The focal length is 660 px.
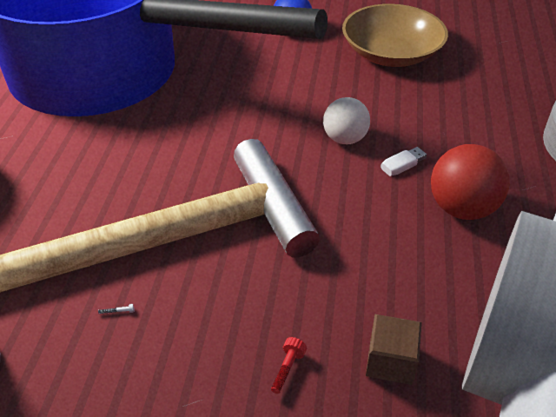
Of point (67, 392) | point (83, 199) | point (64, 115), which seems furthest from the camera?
point (64, 115)

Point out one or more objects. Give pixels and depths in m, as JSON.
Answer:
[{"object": "ball", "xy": [470, 182], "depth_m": 0.467}, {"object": "bolt", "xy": [292, 353], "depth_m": 0.411}, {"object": "bowl", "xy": [394, 34], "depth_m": 0.688}, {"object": "cube", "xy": [393, 349], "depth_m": 0.391}]

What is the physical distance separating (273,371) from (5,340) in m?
0.177

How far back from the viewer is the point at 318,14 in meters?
0.482

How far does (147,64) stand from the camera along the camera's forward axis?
1.962 feet

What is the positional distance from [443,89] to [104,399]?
0.416 meters

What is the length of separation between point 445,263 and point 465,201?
47 millimetres

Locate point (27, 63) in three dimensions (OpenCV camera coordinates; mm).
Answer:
(-215, -124, 563)

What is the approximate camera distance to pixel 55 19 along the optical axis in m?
0.689

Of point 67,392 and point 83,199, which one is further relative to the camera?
point 83,199

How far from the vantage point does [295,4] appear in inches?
26.14

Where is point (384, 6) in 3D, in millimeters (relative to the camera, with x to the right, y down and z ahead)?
(111, -211, 688)

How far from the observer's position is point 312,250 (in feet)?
1.576

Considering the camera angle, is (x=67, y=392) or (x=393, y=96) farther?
(x=393, y=96)

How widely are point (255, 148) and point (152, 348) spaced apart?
0.183 metres

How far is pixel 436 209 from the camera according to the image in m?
0.514

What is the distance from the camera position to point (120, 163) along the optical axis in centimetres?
55.3

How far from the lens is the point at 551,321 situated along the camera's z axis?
22.5cm
